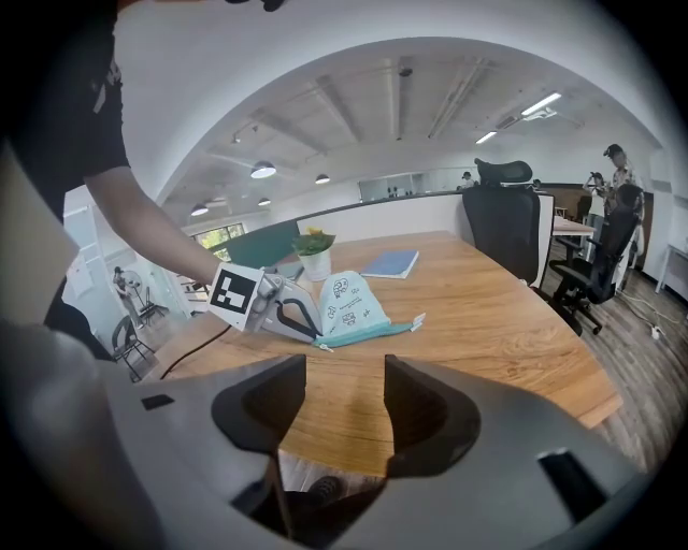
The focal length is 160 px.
1. Who's closer to the camera, the pouch at pixel [349, 303] or the point at [223, 236]?
pouch at pixel [349, 303]
2. What's nearer the camera in this picture, the point at [301, 309] or the point at [285, 178]?
point at [301, 309]
3. How far is the point at [325, 170] from where the picture was taken (m)?
5.04
4. please estimate depth for the point at [329, 129]
Measure in m.
3.45
5. Not the pixel distance, the real one: how far is the point at [285, 178] from the pouch at pixel [349, 303] (m)?
6.33
6. From where this photo was taken, how far away is the point at [326, 164] (m)?
4.95
7. I'd like the distance from the camera to the point at [490, 254]. Measure in m.
0.70
